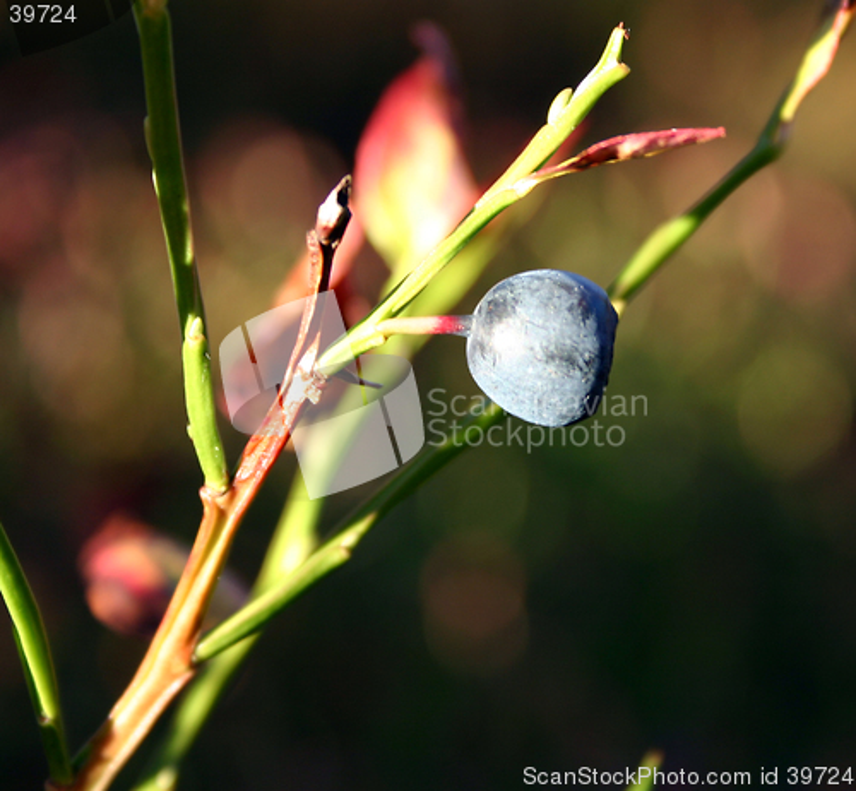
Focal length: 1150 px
Question: Quick question, how long is the green stem near (487, 202)?
Answer: 2.1 cm

Question: How far away does the green stem near (487, 202) sit from the point where this was shot?
Answer: 5.3 cm

Question: How much distance separates the camera from the blueberry near (543, 346)?
Answer: 6.1 cm

